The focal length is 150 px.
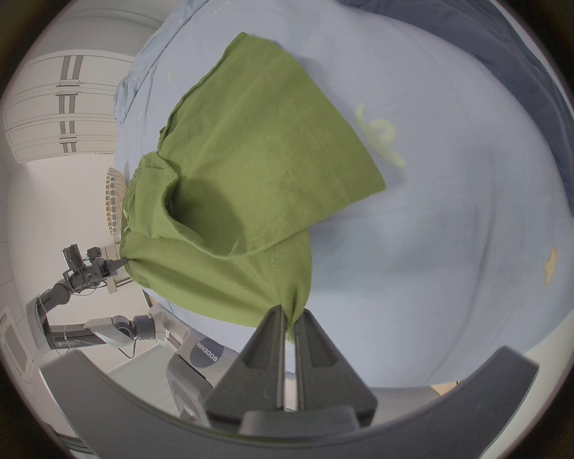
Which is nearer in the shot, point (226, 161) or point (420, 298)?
point (420, 298)

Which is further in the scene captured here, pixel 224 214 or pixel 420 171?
pixel 224 214

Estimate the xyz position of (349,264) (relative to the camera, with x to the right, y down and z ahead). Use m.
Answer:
(0.045, 0.024, 0.105)

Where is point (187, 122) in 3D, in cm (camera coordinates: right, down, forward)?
(-11.7, -12.7, 14.2)

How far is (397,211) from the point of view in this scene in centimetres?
8.6

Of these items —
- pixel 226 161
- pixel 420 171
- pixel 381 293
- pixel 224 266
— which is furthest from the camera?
pixel 224 266

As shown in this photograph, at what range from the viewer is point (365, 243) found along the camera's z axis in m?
0.10

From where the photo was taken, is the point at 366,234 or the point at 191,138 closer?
the point at 366,234

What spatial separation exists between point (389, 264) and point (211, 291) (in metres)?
0.19

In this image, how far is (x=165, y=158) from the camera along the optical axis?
17.3 centimetres

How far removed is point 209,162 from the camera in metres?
0.14

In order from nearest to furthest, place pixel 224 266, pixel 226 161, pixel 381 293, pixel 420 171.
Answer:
1. pixel 420 171
2. pixel 381 293
3. pixel 226 161
4. pixel 224 266

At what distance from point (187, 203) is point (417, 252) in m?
0.22

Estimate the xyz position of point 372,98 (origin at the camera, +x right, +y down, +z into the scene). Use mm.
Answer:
(59, -91, 78)

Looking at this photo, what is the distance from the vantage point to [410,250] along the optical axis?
85mm

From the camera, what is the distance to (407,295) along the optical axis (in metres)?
0.09

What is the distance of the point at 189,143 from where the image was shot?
5.90 inches

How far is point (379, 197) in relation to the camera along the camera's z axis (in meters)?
0.09

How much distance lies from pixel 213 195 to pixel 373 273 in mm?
157

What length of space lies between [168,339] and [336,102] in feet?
2.00

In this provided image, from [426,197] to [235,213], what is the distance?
0.489 feet

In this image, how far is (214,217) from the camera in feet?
0.49

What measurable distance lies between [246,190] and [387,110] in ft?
0.40
